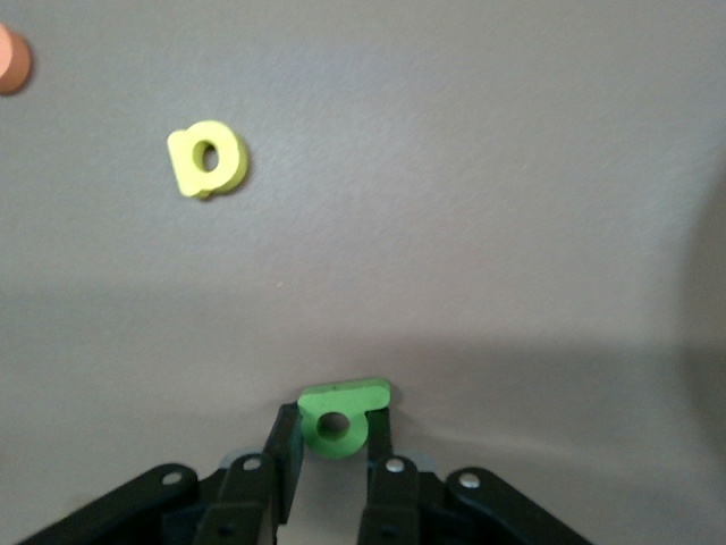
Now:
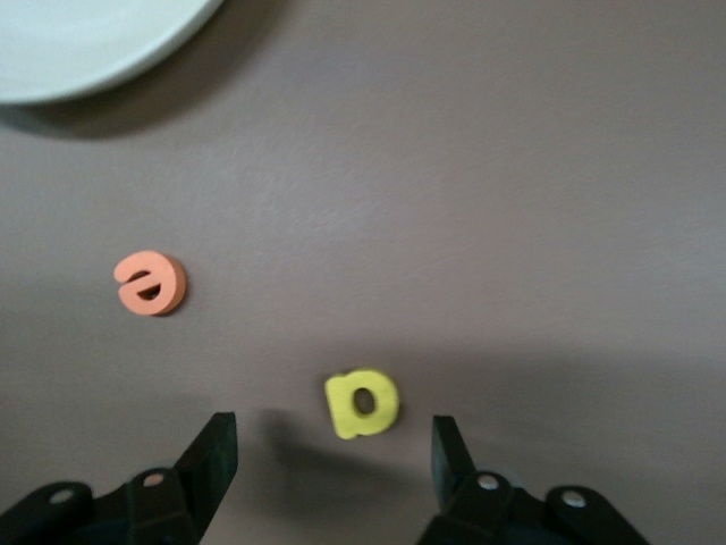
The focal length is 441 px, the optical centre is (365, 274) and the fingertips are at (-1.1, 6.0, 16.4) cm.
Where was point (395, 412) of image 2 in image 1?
[241, 162]
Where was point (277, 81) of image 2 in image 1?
out of view
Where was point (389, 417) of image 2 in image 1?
[235, 167]
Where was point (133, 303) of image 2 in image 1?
out of view
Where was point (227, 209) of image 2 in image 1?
out of view
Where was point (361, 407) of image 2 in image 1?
[210, 167]
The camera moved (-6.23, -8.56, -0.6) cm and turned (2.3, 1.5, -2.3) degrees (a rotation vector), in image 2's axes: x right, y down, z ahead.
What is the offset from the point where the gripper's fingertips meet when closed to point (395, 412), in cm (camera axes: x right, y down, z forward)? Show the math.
Match in image 1: (241, 162)
Lens distortion: small
Without the rotation = (241, 162) rotated by (-2.3, -1.5, 2.3) degrees = (234, 175)
Shift in y = 175 - 412 = -237 px
Pixels from centre = 175 - 274 = -99 px
Depth = (focal length * move down - pixels from centre * move ahead) / shift = (441 * (-8.56) - (-99) * (-0.6)) / (-237) = (-3774.96 - 59.4) / (-237) = -3834.36 / (-237) = 16.2 cm
Right of the camera = (x - centre x) * depth / focal length = (395 - 365) * 16.2 / 441 = 1.1 cm
Down from the camera = (y - centre y) * depth / focal length = (412 - 274) * 16.2 / 441 = 5.1 cm
From the fingertips = (right, down, depth) - fingertips = (1.1, 5.1, 16.2) - (-1.1, 6.0, 16.4) = (2.2, -0.9, -0.2) cm
Would closing now pinch that exact spot? maybe
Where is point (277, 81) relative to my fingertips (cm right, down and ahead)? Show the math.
Match in image 1: out of view, so can't triangulate
Depth by eye ~ 17.9 cm
Right of the camera = (x - centre x) * depth / focal length = (277 - 365) * 17.9 / 441 = -3.6 cm
Down from the camera = (y - centre y) * depth / focal length = (81 - 274) * 17.9 / 441 = -7.8 cm
From the fingertips = (right, down, depth) - fingertips = (-3.6, -7.8, 17.9) - (-1.1, 6.0, 16.4) = (-2.5, -13.8, 1.5) cm
Would closing now pinch that exact spot? no
